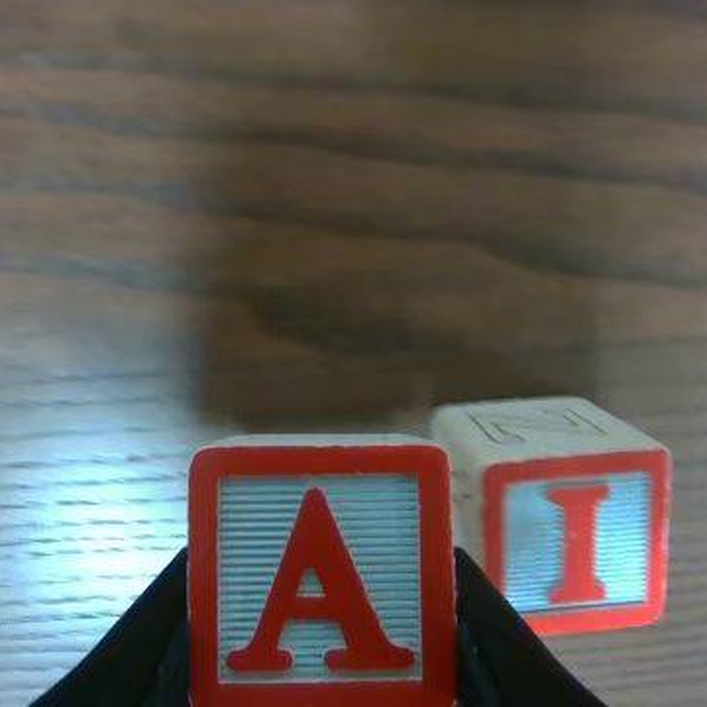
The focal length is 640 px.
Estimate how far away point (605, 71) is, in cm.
11.3
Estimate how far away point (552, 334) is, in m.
0.122
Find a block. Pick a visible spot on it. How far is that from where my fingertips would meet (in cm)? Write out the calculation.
Where the fingertips would meet: at (310, 580), depth ~ 9.5 cm
Block: at (323, 601), depth ~ 7.3 cm
Ahead = object depth - fingertip depth = 7.3 - 9.5 = -2.2 cm
Right of the fingertips ~ 0.2 cm
Down from the fingertips ~ -0.5 cm
Distance = sqrt(ahead**2 + right**2 + down**2) = sqrt((-2.2)**2 + 0.2**2 + (-0.5)**2) = 2.3 cm
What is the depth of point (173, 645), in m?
0.068
